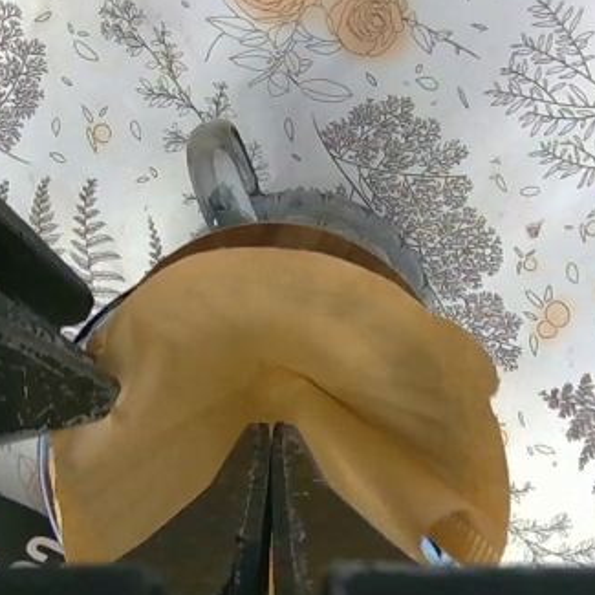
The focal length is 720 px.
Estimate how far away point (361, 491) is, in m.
0.147
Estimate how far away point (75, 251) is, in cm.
30.6
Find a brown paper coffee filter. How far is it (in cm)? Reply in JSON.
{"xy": [238, 337], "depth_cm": 14.9}
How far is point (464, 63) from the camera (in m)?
0.279
